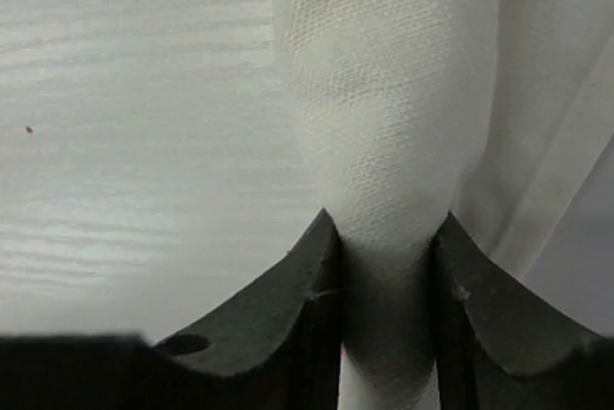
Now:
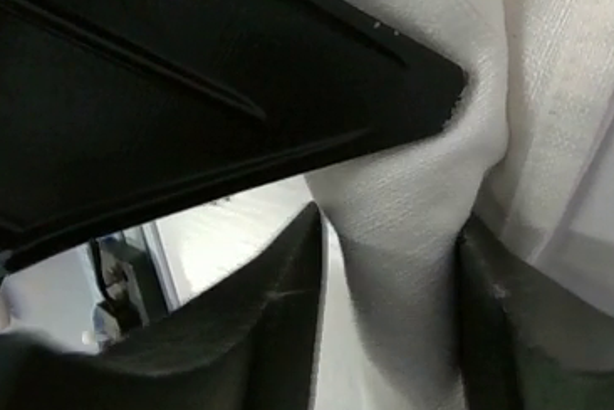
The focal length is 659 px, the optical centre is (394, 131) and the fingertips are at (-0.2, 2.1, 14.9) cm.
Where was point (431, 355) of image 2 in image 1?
[407, 356]
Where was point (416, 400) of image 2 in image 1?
[391, 402]
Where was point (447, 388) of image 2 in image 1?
[419, 391]
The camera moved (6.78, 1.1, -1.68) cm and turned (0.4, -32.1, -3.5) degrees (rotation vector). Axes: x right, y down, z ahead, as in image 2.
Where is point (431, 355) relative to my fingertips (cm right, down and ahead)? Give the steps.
Match in image 1: (407, 356)
Lens distortion: small
Corrected for the turn = (407, 356) rotated by (-0.4, 32.1, 3.5) degrees = (807, 417)
Shift in x = 807 − 431 = 376 px
Pixels from centre = 807 − 394 = 413 px
Depth = (focal length × move right − pixels from centre × move ahead) ÷ shift = (659 × 6.78 − 413 × (-1.68)) ÷ 376 = (4468.02 − (-693.84)) ÷ 376 = 5161.86 ÷ 376 = 13.7 cm
Right of the camera = (x − centre x) × depth ÷ focal length = (431 − 394) × 13.7 ÷ 659 = 0.8 cm
Down from the camera = (y − centre y) × depth ÷ focal length = (355 − 131) × 13.7 ÷ 659 = 4.7 cm
Offset = (right, down, depth) − fingertips = (0.8, 4.7, 13.7) − (-0.2, 2.1, 14.9) = (1.0, 2.6, -1.2) cm
Between the fingers? maybe
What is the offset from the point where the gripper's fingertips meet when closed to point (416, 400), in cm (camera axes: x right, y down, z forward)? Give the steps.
Match in image 1: (391, 402)
Lens distortion: small
Corrected for the turn = (391, 402) rotated by (-0.4, 32.1, 3.5) degrees = (782, 466)
Shift in x = 782 − 416 = 366 px
Pixels from centre = 782 − 394 = 388 px
Depth = (focal length × move right − pixels from centre × move ahead) ÷ shift = (659 × 6.78 − 388 × (-1.68)) ÷ 366 = (4468.02 − (-651.84)) ÷ 366 = 5119.86 ÷ 366 = 14.0 cm
Right of the camera = (x − centre x) × depth ÷ focal length = (416 − 394) × 14.0 ÷ 659 = 0.5 cm
Down from the camera = (y − centre y) × depth ÷ focal length = (400 − 131) × 14.0 ÷ 659 = 5.7 cm
Offset = (right, down, depth) − fingertips = (0.5, 5.7, 14.0) − (-0.2, 2.1, 14.9) = (0.7, 3.6, -0.9) cm
Between the fingers? maybe
